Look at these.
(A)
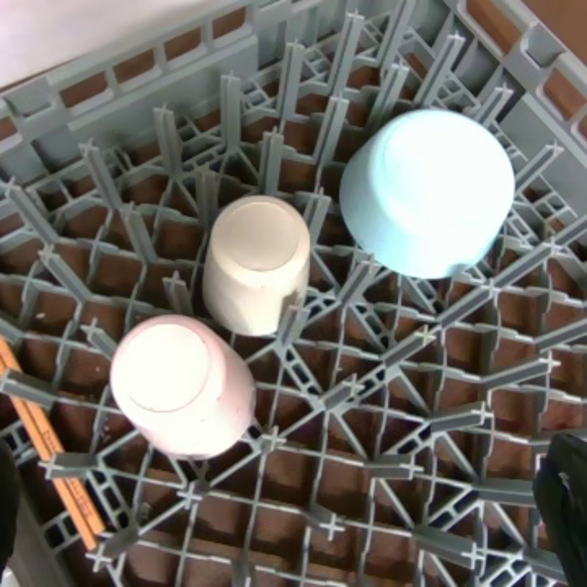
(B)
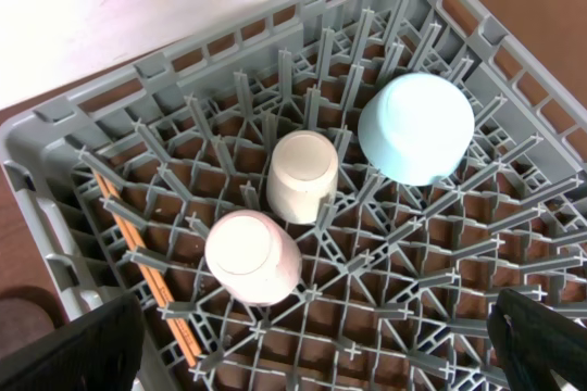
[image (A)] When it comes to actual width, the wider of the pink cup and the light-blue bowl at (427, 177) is the light-blue bowl.
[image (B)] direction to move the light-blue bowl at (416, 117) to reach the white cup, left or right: left
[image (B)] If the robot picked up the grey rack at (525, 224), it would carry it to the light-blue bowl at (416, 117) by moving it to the left in the frame.
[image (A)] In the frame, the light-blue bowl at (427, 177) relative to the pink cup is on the right.
